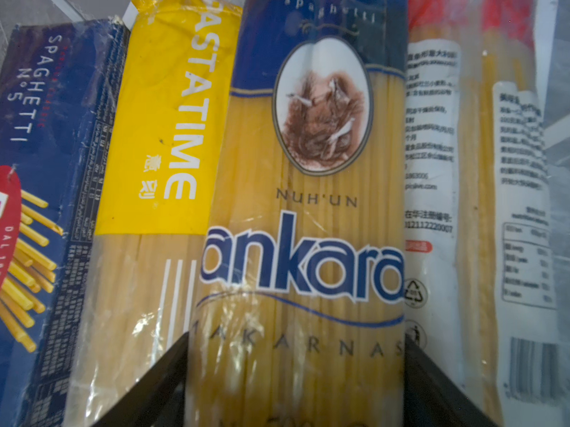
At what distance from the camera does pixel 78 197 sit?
135mm

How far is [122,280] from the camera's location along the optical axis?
0.116 metres

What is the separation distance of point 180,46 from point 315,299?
0.153m

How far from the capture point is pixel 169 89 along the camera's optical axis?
136 millimetres

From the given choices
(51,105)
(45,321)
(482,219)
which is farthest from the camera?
(51,105)

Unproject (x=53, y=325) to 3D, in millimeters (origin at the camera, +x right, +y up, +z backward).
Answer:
(-110, -49, -121)

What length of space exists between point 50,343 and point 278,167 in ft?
0.441

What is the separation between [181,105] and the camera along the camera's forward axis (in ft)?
0.431

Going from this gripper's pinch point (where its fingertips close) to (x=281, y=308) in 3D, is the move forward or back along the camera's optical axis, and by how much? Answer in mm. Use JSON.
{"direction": "back", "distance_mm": 23}

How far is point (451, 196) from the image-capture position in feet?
0.327

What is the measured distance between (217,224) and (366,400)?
6.8 centimetres

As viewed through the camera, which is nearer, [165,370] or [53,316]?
[165,370]

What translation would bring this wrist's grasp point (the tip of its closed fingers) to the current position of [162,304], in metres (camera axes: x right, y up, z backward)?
(-0.059, 0.012, -0.013)

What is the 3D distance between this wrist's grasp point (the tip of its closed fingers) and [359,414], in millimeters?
32

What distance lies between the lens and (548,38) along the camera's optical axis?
0.136 meters

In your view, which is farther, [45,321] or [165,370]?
[45,321]

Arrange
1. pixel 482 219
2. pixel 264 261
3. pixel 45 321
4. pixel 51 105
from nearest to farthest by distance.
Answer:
1. pixel 264 261
2. pixel 482 219
3. pixel 45 321
4. pixel 51 105

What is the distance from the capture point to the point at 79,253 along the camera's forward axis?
0.432 ft

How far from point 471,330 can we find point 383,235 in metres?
0.052

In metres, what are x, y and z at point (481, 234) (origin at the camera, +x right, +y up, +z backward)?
(0.082, -0.008, -0.096)

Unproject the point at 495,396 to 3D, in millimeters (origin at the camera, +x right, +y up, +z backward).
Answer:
(76, -62, -83)

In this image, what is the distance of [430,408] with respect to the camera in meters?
0.074

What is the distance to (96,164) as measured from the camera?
0.142m

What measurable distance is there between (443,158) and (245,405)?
0.115m

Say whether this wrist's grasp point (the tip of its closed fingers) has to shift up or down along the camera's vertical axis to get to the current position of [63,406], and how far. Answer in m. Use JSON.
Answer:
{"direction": "down", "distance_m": 0.039}

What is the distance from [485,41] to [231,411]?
0.592 ft

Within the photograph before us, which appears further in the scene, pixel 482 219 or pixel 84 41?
pixel 84 41
